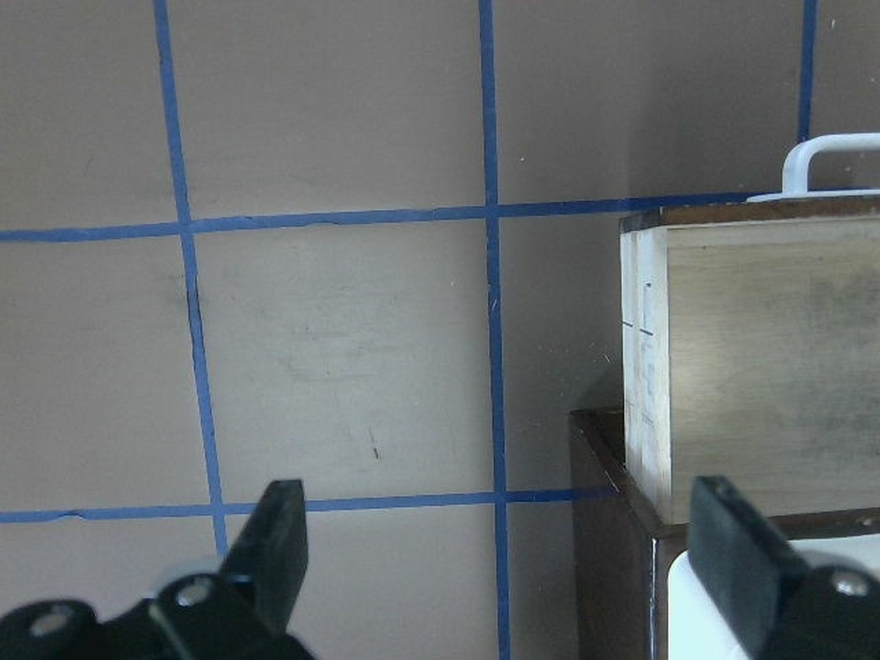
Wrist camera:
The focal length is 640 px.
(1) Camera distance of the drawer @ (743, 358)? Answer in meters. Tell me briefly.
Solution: Roughly 0.389 metres.
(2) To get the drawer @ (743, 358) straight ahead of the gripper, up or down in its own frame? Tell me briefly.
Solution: Move the gripper down.
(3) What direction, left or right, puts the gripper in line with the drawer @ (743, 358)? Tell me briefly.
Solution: For the drawer @ (743, 358), it's right.
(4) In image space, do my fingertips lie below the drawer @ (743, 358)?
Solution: Yes.
